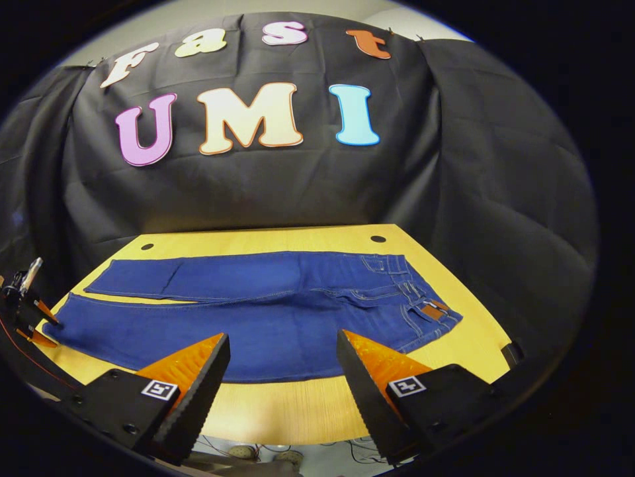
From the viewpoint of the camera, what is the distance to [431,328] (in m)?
0.330

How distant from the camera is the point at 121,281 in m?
0.389

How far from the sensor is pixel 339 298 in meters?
0.412

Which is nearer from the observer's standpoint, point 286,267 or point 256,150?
point 286,267

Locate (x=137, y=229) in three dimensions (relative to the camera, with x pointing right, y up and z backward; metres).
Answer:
(-0.754, 0.051, -0.665)

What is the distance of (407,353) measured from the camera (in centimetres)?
28.8

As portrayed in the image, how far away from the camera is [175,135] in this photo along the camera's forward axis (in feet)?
1.848

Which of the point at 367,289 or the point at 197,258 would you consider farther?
the point at 197,258

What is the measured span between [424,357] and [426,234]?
0.800 m

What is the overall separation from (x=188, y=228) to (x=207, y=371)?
798mm

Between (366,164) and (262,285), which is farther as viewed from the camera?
(366,164)

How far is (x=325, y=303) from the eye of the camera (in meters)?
0.403

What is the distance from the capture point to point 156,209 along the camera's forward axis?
655 mm

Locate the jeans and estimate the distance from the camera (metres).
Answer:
[256,324], 0.341 metres

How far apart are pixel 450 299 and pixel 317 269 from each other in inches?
13.60

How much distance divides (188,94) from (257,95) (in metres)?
0.271

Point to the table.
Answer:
[290, 411]

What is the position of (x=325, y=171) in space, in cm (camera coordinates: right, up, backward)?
(3.7, 27.8, -75.0)

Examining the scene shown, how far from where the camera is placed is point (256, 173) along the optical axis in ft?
2.298

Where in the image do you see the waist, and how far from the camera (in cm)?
[428,311], 37.3 cm

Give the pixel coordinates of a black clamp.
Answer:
(510, 351)
